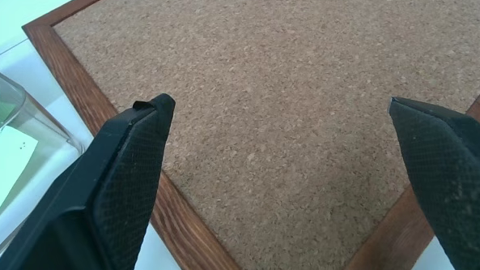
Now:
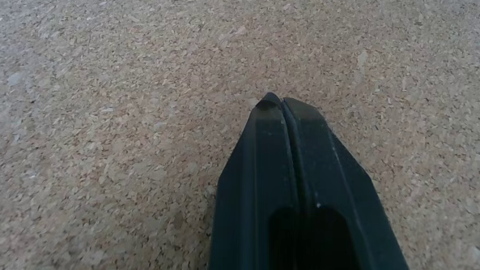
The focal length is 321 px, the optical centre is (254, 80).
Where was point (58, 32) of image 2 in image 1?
out of view
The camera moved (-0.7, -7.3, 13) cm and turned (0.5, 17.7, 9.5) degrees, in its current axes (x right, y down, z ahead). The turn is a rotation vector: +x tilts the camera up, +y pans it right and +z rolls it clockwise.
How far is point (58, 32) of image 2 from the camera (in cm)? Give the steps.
Same point in image 1: out of view, so can't triangulate
Estimated depth ≈ 13.0 cm
